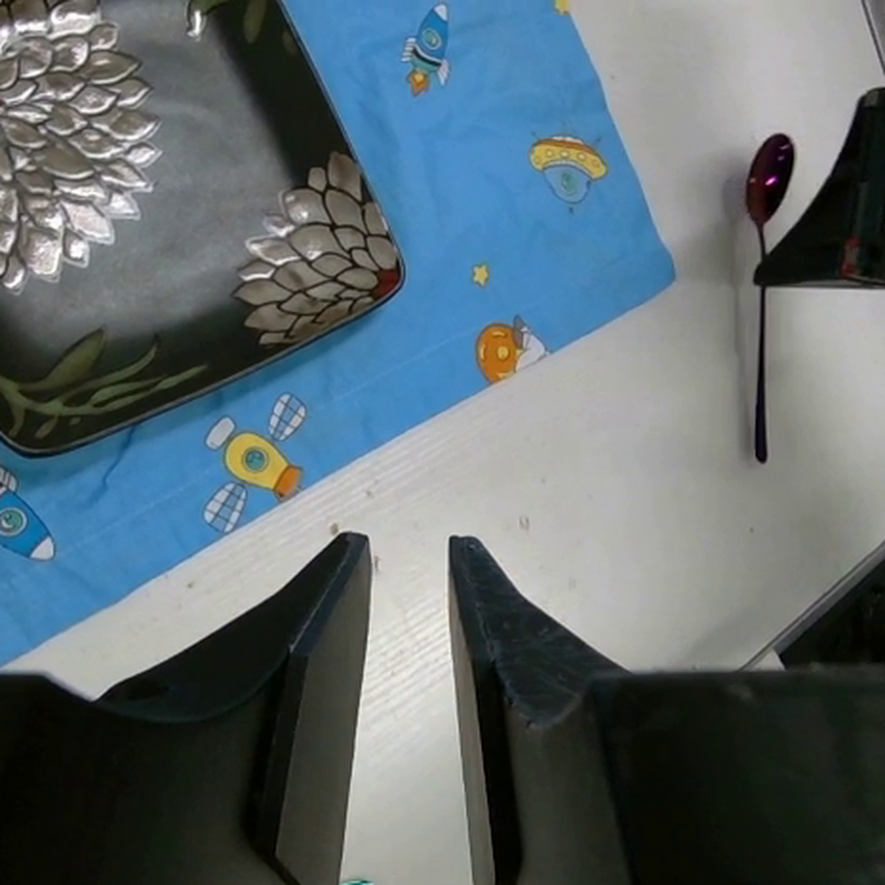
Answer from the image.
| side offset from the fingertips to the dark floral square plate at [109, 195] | 13.0 cm to the left |
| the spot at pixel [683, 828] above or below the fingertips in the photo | below |
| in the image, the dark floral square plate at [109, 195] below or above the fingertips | above |
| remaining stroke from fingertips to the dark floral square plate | 20.3 cm |
